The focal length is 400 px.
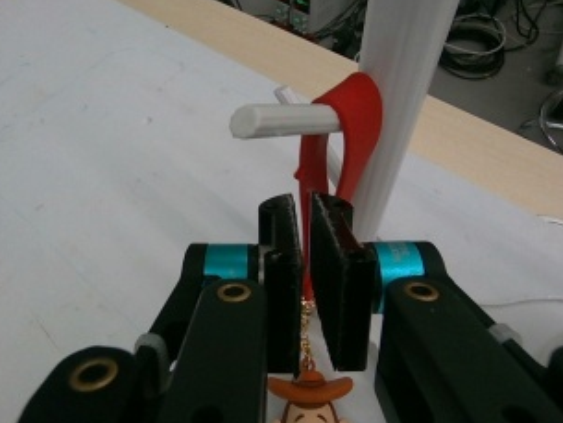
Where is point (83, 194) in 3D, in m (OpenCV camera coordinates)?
(-0.136, -0.011, 0.269)

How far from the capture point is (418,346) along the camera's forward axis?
0.202 feet

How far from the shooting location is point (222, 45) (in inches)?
13.83

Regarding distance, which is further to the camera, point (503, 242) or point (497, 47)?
point (497, 47)

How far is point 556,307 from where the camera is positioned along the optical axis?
0.221 m

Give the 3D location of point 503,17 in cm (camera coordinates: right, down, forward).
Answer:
(75.5, -66.4, 141.1)

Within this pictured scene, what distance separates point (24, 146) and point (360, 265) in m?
0.308

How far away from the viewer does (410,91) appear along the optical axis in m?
0.113

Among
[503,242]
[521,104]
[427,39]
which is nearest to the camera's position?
[427,39]

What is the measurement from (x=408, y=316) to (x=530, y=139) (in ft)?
4.067

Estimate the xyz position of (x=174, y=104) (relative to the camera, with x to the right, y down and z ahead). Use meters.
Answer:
(-0.085, -0.085, 0.313)

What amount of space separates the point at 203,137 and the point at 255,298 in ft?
0.790

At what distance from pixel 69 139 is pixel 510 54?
1.420 metres

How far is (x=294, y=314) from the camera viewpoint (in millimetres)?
80

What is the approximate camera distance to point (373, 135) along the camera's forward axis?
0.122m

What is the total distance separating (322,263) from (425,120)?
0.861 ft

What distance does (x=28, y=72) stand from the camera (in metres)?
0.343

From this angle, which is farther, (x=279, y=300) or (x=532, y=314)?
(x=532, y=314)

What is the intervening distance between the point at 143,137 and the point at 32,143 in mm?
88

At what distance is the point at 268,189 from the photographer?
0.267m

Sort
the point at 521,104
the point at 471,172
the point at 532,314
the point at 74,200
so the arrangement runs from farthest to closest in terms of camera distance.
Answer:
the point at 521,104, the point at 471,172, the point at 74,200, the point at 532,314

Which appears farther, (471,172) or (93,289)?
(471,172)

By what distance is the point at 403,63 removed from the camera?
106 millimetres
